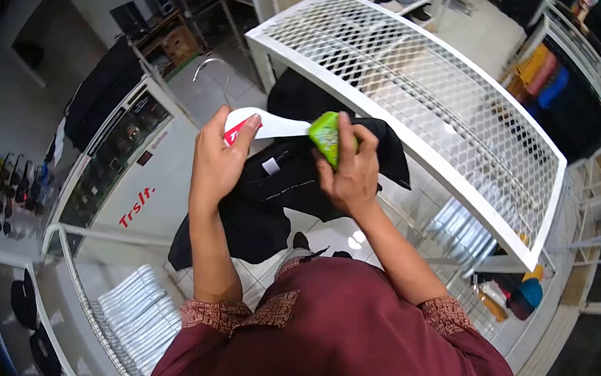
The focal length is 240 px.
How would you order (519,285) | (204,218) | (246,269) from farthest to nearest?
(246,269) > (519,285) > (204,218)

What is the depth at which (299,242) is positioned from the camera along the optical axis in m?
1.453

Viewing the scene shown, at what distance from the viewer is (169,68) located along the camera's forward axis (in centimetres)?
180.7

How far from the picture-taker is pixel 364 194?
0.356 meters

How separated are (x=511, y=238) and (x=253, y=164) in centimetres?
53.9

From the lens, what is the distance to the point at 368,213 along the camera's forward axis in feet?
1.211

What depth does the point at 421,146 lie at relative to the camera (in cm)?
41.6

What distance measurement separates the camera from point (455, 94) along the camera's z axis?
44.0 cm

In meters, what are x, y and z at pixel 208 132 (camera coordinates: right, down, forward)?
(-0.115, -0.068, 0.270)

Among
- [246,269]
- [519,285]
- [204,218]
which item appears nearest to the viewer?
[204,218]

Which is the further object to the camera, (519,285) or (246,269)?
(246,269)

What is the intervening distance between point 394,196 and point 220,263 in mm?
1427

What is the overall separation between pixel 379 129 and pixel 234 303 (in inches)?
15.77

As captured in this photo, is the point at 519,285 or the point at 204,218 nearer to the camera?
the point at 204,218

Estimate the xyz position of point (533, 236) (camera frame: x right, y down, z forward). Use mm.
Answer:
(527, 118, 324)

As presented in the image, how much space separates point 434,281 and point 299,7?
0.833 m

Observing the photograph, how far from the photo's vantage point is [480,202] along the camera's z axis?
37.1 cm

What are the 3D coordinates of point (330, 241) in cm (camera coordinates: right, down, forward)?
(20.0, 36.2, 155.1)

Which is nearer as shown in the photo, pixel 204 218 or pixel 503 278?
pixel 204 218

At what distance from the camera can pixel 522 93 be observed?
1016 millimetres

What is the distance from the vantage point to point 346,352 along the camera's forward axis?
0.191m

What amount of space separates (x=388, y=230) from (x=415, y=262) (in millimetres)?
79

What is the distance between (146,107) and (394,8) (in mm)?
1186
